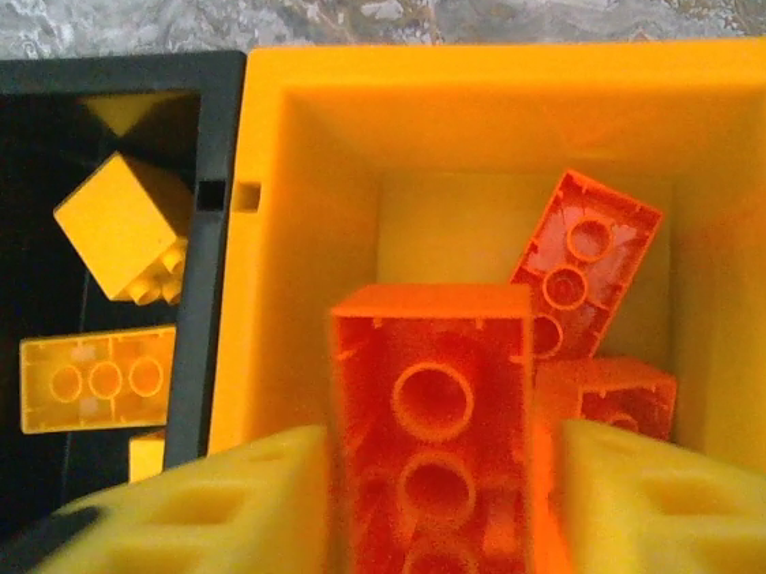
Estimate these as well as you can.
To hold on to the part of the black container at x=123, y=72 with a single half-width crop, which side should I cut away, right or left?
right

Does the left side of the frame lie nearer to the black container at x=123, y=72 than the right side does?
yes

